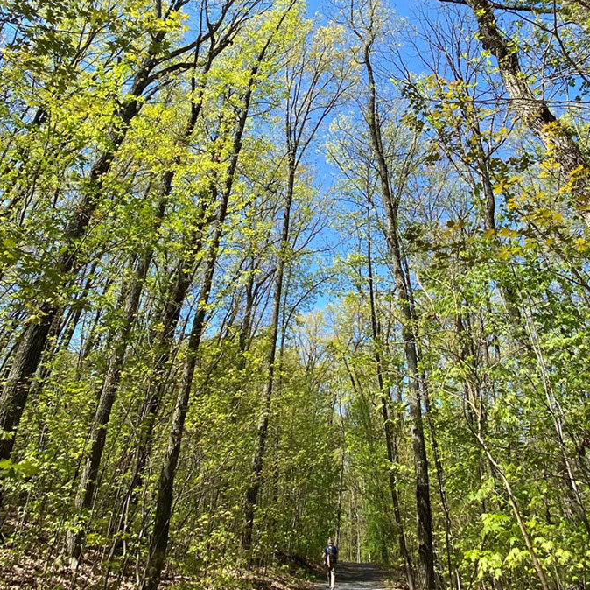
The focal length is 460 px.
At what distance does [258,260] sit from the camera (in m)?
11.0

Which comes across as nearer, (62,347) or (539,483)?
(539,483)

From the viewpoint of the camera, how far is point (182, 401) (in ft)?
22.0

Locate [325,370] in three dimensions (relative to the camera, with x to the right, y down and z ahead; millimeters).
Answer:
(1454, 3576, 21470)

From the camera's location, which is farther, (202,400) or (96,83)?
(202,400)

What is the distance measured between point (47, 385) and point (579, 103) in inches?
301

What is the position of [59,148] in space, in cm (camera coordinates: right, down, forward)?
(-262, -163, 524)

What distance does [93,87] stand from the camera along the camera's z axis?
5203 millimetres

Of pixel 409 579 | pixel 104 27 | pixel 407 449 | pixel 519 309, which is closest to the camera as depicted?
pixel 104 27

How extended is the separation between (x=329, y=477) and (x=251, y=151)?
1516 centimetres

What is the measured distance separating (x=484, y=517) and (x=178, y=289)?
5005 millimetres

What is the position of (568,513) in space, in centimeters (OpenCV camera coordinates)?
(281, 225, 457)

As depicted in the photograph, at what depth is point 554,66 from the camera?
3683 mm

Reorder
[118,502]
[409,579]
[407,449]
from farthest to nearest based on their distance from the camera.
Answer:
[407,449], [409,579], [118,502]

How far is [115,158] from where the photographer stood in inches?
290

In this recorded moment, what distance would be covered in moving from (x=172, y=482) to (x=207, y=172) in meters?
4.77

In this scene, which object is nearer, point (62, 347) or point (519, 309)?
point (519, 309)

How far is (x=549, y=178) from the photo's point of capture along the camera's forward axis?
370 cm

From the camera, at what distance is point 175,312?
282 inches

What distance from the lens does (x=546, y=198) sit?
3160mm

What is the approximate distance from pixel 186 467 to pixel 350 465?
18175mm

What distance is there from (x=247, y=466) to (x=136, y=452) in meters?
5.66

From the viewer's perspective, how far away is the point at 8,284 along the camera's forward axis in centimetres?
452
